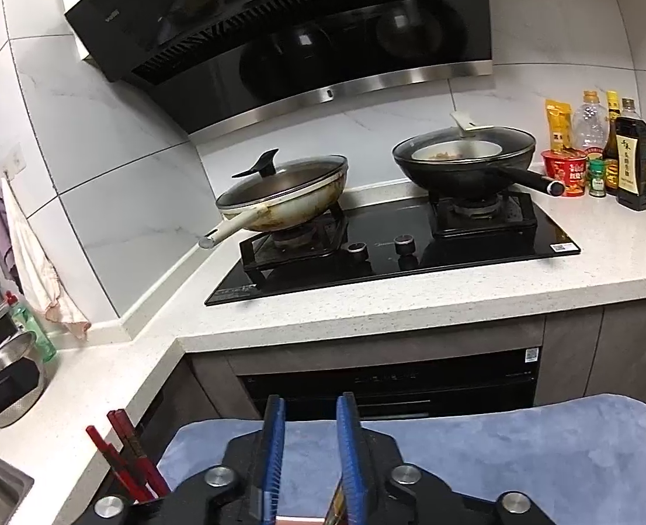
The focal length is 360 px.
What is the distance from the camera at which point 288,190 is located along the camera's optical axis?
2.363 ft

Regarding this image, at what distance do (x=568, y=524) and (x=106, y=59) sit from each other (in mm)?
1136

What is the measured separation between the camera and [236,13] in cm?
60.5

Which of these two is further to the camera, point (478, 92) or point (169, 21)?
point (478, 92)

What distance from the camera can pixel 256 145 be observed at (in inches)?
41.78

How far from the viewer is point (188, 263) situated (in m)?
0.942

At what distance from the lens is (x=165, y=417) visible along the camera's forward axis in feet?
1.907

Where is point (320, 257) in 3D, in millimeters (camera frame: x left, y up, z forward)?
(6, 11, 784)

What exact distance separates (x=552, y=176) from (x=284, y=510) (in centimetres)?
93.3

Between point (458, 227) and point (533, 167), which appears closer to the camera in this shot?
point (458, 227)

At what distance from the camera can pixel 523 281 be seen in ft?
1.692

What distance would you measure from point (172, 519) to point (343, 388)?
24.93 inches

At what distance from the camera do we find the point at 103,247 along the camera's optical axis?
0.675 meters

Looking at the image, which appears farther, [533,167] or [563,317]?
[533,167]

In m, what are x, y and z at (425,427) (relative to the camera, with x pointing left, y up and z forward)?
(-0.127, -0.195, 0.393)

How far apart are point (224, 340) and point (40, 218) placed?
0.495 metres

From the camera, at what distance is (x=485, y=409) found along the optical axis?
2.015ft

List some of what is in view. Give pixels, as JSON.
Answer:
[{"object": "red chopsticks", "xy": [126, 456]}]
